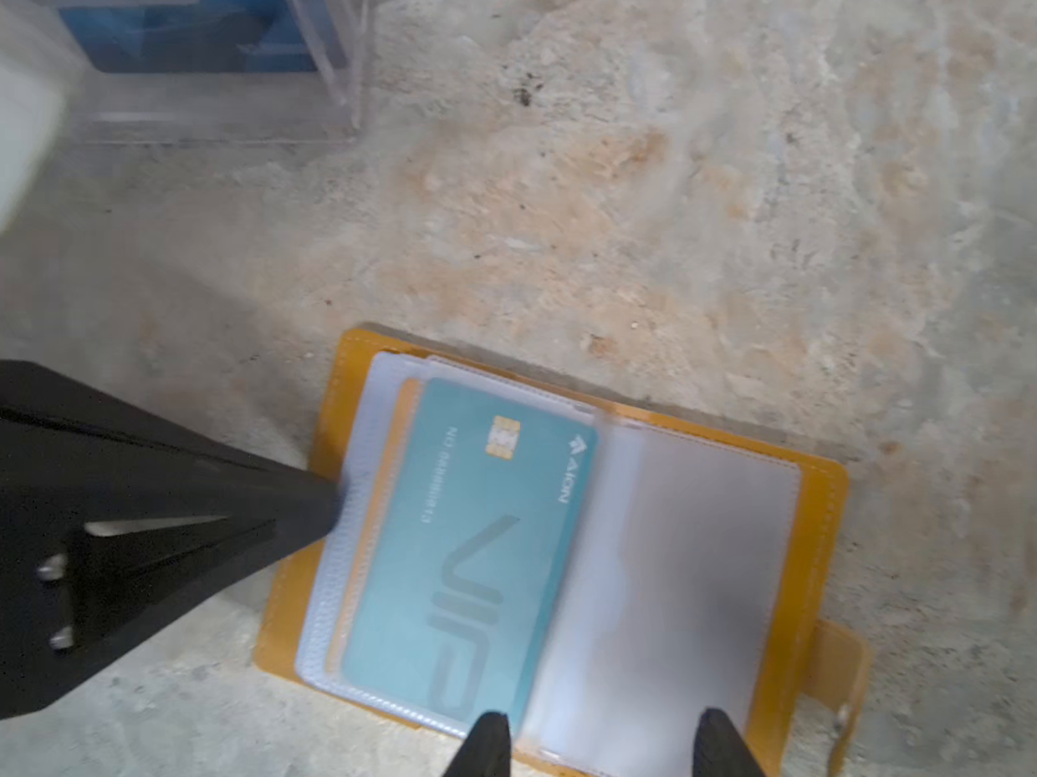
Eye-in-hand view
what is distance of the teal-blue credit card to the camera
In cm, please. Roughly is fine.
17
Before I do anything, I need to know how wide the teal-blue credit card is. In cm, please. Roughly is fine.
6
